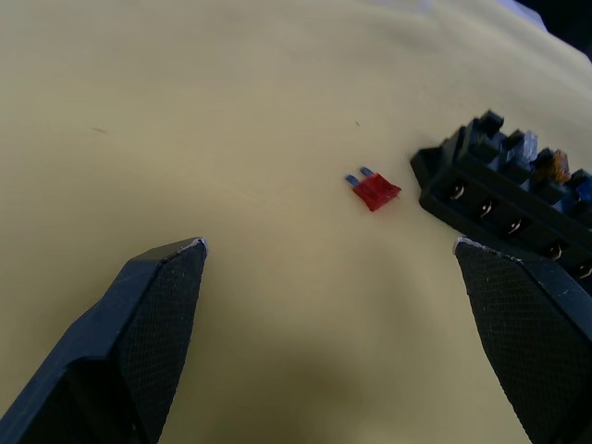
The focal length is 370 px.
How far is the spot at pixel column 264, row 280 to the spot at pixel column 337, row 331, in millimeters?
28 mm
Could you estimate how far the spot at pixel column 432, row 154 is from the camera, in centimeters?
17.3 cm
